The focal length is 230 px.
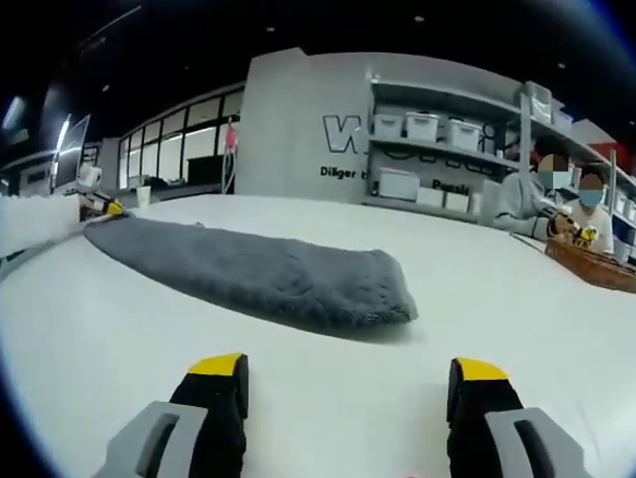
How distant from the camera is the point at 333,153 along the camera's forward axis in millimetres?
2588

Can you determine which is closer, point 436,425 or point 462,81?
point 436,425

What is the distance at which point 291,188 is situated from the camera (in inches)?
111.17

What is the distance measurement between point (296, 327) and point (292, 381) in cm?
5.8

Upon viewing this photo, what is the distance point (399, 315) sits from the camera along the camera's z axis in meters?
0.151

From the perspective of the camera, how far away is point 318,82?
2.400m

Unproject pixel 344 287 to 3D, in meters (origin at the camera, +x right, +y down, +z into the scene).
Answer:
(0.023, 0.042, 0.196)

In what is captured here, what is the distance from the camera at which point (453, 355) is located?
126 millimetres

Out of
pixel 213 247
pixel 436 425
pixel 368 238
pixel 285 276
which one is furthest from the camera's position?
pixel 368 238

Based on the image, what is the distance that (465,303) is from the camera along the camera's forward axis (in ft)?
0.645

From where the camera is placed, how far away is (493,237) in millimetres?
576

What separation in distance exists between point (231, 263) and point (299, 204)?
617 mm

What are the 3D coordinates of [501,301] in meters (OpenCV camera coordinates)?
(0.210, 0.070, 0.197)

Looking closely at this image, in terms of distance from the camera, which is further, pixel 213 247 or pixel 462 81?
pixel 462 81

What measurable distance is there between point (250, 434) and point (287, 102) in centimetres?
309.0

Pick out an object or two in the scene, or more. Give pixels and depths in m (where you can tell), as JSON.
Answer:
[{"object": "wicker basket", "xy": [596, 269]}, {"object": "towel", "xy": [252, 272], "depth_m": 0.223}]

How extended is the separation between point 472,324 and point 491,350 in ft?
0.126

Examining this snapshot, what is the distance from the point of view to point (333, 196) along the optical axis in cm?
271.1
